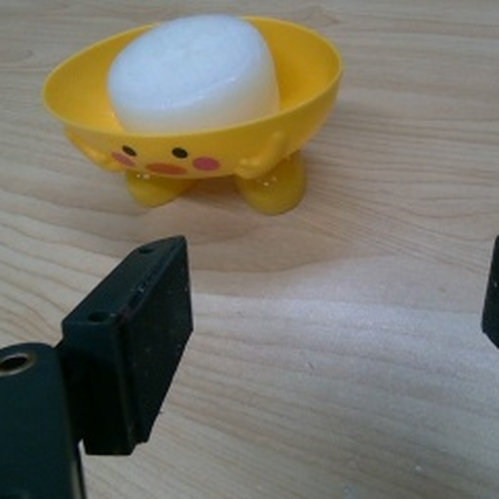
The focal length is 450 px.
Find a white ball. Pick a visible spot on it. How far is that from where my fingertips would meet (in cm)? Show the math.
Where the fingertips would meet: at (336, 275), depth ≈ 11.2 cm
White ball: at (192, 80), depth ≈ 16.1 cm
Ahead = object depth - fingertip depth = 16.1 - 11.2 = 4.9 cm
Right of the fingertips ≈ -4.8 cm
Down from the fingertips ≈ -6.7 cm
Distance = √(ahead² + right² + down²) = √(4.9² + (-4.8)² + (-6.7)²) = 9.6 cm
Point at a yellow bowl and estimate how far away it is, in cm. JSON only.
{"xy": [248, 150], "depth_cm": 16.3}
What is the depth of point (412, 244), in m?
0.18
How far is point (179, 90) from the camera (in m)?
0.16
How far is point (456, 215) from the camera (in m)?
0.19
